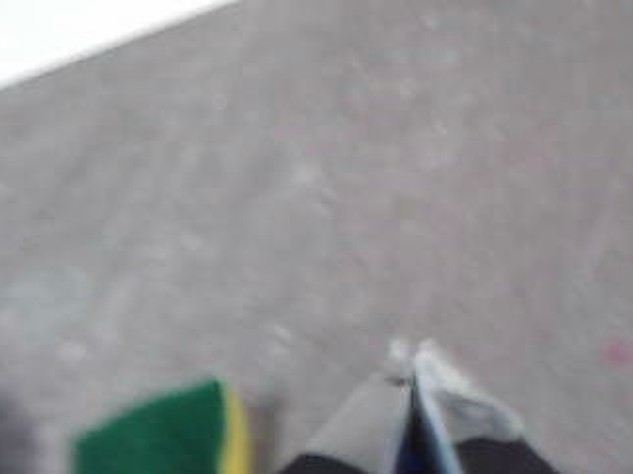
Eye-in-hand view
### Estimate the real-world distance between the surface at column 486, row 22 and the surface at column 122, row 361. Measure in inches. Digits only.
12.2

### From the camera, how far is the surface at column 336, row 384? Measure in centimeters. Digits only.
37.7

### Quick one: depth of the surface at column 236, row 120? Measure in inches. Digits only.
24.3

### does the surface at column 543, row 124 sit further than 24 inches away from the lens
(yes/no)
No.

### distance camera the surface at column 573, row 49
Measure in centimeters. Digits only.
49.4

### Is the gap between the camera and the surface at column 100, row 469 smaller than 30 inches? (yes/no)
Yes.

